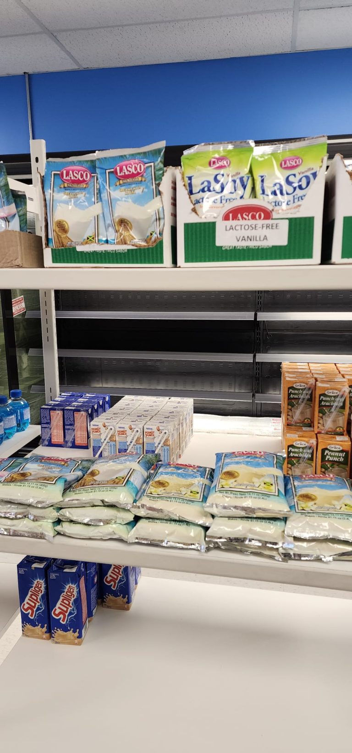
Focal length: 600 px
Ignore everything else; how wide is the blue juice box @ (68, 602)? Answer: 63 mm.
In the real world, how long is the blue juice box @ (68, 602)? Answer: 143 mm.
